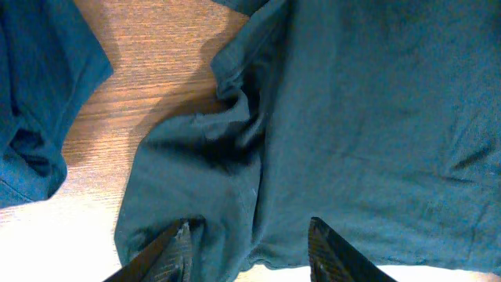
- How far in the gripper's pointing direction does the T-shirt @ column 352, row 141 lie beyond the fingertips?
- Roughly 143 millimetres.
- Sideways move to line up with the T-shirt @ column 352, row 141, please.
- Just about 96 millimetres to the right.
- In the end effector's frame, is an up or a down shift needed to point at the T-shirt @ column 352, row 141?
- Go down.
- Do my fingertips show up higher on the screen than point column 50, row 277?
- Yes.
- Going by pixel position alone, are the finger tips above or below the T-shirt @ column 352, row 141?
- The finger tips appear below the T-shirt @ column 352, row 141 in the picture.
